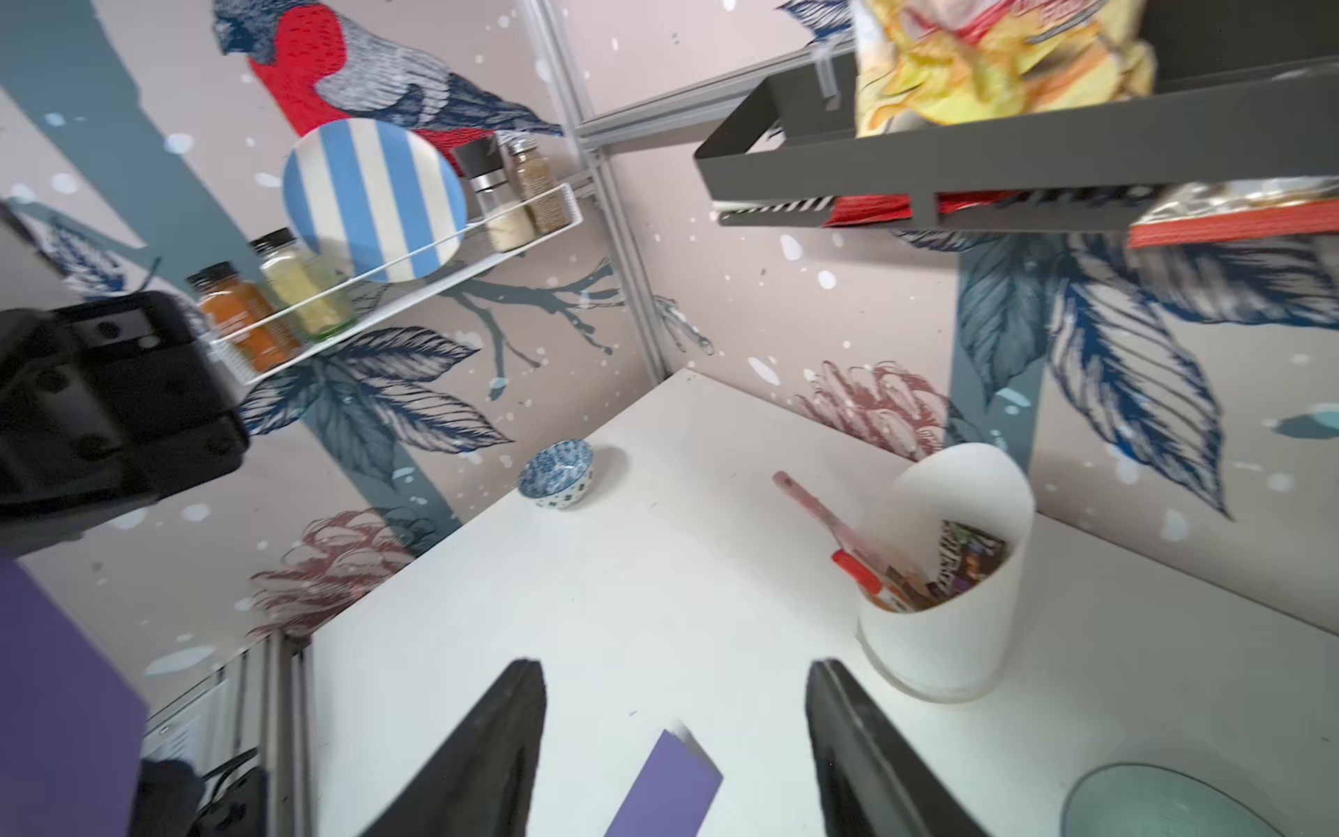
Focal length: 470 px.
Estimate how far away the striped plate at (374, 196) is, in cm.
56.4
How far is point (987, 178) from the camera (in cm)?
24.7
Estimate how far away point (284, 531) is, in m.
0.666
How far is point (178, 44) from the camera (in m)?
0.494
